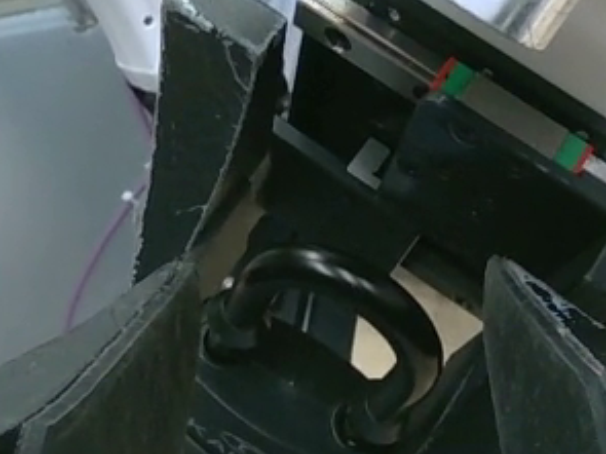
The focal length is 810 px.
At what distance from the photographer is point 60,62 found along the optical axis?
81.1cm

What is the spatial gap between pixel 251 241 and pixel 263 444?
0.168 feet

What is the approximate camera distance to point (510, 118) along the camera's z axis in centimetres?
13.6

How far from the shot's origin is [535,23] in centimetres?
8.7

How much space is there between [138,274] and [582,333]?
0.103 m

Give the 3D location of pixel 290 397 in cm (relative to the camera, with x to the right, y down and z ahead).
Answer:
(-0.2, 3.7, 17.8)

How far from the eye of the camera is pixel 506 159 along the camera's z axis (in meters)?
0.136

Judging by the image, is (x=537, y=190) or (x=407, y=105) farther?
(x=407, y=105)

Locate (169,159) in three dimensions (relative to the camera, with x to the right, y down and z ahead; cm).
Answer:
(-2.6, -1.4, 16.2)

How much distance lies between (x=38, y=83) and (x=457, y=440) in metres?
0.726

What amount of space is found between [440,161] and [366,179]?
32 millimetres

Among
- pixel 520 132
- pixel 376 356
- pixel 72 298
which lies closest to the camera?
pixel 520 132

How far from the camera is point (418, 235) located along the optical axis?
17.8cm

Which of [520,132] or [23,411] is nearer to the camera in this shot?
[23,411]

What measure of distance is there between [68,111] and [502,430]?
2.233 feet

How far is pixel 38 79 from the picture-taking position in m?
0.806

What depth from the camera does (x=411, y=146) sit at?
0.490ft

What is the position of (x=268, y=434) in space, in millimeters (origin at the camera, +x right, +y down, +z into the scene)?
(-7, 44, 174)

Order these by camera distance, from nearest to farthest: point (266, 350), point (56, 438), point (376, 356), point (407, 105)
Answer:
point (56, 438)
point (407, 105)
point (266, 350)
point (376, 356)

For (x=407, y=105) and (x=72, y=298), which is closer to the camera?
(x=407, y=105)

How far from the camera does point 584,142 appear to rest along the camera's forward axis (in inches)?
5.33

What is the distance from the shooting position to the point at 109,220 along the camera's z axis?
0.638 m

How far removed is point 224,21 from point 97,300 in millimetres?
480
